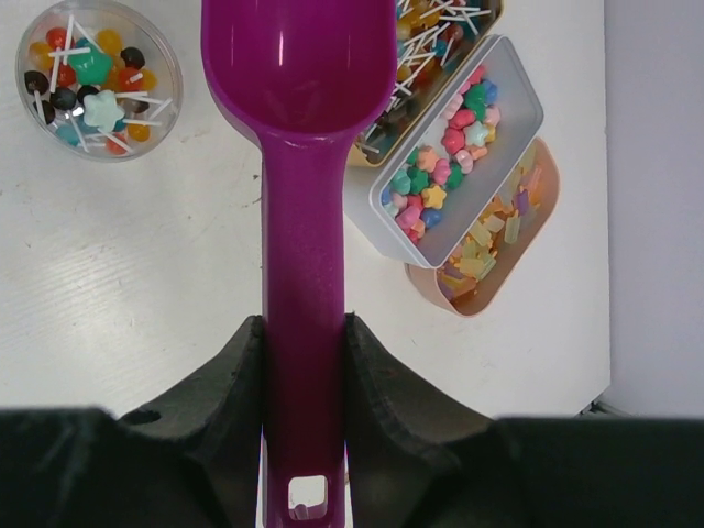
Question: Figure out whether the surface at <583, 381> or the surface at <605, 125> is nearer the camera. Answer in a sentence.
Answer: Of the surface at <605, 125> and the surface at <583, 381>, the one in front from the camera's view is the surface at <605, 125>.

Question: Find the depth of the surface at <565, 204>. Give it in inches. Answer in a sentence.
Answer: The camera sees the surface at <565, 204> at a depth of 24 in.

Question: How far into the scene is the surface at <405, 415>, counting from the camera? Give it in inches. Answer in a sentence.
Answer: In camera coordinates, the surface at <405, 415> has a depth of 3 in.

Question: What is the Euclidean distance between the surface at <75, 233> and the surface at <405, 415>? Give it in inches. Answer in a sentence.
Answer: Measured point to point, the surface at <75, 233> and the surface at <405, 415> are 12 in apart.

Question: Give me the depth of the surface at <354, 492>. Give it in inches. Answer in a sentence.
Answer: From the look of it, the surface at <354, 492> is 4 in from the camera.

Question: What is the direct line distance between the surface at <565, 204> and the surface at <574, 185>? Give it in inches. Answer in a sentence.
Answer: From the surface at <565, 204> to the surface at <574, 185> it is 1 in.

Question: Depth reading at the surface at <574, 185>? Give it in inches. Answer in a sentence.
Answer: The z-distance from the camera to the surface at <574, 185> is 24 in.

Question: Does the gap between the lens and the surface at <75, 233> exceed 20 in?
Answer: no

